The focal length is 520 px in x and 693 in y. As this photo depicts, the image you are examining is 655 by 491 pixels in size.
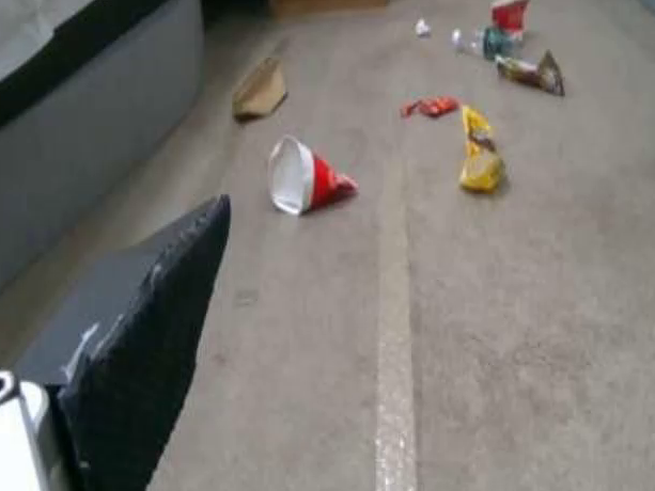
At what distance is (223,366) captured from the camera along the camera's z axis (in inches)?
24.14

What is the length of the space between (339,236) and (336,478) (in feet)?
1.125

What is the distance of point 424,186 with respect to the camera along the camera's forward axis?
2.814ft

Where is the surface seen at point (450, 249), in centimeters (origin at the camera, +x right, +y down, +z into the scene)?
(17.4, 0.4, 72.3)

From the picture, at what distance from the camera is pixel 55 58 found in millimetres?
827

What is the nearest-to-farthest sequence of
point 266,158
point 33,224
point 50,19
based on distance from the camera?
point 50,19 → point 33,224 → point 266,158

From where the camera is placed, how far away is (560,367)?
0.538m

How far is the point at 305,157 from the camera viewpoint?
0.820 meters

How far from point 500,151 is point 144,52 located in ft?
2.341

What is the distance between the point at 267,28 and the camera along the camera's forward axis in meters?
1.654

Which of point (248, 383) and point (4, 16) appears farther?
point (4, 16)

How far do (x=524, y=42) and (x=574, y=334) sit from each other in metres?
0.902

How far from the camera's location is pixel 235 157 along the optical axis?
3.351 feet

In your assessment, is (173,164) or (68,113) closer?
(68,113)

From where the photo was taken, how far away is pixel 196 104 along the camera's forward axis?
1.263m

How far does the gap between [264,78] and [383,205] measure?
50.2cm

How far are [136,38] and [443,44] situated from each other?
0.750 metres

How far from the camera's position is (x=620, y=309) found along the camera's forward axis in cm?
58.7

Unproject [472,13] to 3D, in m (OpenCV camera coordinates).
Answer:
(0.445, -0.531, 1.539)

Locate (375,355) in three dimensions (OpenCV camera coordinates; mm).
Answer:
(56, 93, 598)

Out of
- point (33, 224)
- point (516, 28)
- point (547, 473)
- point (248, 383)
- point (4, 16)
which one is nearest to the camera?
point (547, 473)

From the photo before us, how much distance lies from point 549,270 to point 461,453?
0.270 metres

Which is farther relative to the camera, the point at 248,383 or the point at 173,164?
the point at 173,164
